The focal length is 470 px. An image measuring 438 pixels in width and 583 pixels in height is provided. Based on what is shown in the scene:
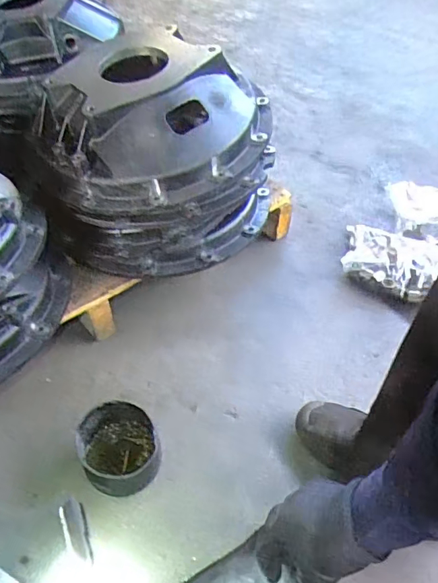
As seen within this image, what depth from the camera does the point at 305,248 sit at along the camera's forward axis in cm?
108.9

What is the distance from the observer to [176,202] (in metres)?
0.73

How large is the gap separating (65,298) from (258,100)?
0.51 m

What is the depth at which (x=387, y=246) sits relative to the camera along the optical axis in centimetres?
102.1

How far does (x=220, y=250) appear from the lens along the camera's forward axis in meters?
0.86

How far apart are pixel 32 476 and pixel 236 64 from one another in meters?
1.77

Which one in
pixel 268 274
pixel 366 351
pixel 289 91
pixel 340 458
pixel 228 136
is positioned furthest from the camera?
pixel 289 91

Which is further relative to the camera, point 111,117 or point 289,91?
point 289,91

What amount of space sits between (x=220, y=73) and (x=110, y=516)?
2.402 ft

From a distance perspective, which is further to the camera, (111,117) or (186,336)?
(186,336)

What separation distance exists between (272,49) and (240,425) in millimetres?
1819

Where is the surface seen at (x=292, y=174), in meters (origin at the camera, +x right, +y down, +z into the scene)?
(0.203, -0.321, 1.277)

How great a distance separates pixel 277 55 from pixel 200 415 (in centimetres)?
175.1

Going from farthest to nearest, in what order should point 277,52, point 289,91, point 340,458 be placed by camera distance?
point 277,52 → point 289,91 → point 340,458

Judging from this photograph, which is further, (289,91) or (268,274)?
(289,91)

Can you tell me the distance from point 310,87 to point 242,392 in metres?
1.37

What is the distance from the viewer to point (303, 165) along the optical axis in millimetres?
1321

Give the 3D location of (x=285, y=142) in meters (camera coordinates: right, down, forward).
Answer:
(0.206, -0.464, 1.446)

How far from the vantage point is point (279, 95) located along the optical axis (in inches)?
65.78

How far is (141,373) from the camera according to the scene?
2.727ft

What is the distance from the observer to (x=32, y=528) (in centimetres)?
56.8

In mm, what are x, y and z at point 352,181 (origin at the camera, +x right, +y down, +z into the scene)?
(366, -302, 1274)

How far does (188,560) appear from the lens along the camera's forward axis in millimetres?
624
